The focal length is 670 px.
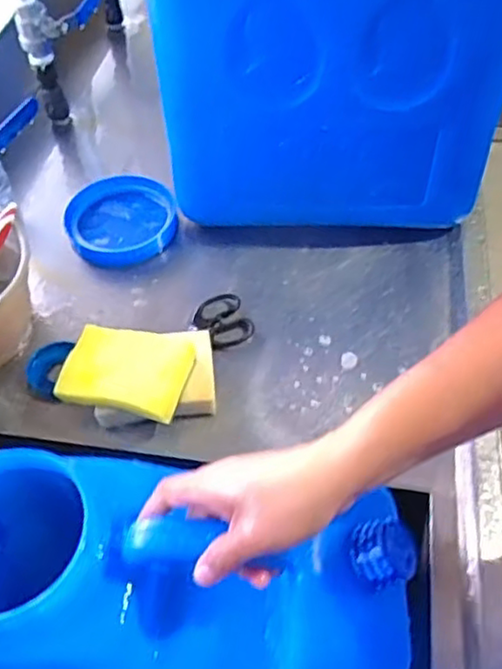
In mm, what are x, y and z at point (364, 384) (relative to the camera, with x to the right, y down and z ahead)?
(105, 46, 612)

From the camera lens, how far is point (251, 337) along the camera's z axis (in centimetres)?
64.3

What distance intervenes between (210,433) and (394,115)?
326mm

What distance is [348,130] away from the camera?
0.601 metres

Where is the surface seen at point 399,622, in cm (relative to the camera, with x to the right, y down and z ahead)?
(9.2, 17.8, 41.5)

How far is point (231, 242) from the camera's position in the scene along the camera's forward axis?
2.346ft

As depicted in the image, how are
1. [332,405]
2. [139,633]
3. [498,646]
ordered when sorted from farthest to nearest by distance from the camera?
[332,405], [498,646], [139,633]

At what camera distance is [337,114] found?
58.8 centimetres

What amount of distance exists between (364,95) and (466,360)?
29.5cm

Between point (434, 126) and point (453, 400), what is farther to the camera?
point (434, 126)

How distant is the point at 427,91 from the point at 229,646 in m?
0.469

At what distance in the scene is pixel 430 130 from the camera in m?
0.606

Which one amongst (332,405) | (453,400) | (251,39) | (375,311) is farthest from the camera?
(375,311)

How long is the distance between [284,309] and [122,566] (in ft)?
1.032

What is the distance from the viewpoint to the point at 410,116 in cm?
59.0

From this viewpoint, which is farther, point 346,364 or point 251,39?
point 346,364

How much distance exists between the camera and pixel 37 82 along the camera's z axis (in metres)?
0.825

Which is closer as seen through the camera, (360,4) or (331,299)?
(360,4)

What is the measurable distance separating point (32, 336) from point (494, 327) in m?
0.446

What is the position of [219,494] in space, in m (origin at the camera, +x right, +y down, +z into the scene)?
(-0.018, 0.093, 0.390)

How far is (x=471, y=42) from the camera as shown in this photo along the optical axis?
553mm

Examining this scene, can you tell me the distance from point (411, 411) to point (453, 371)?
0.109ft

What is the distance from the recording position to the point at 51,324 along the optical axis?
26.03 inches
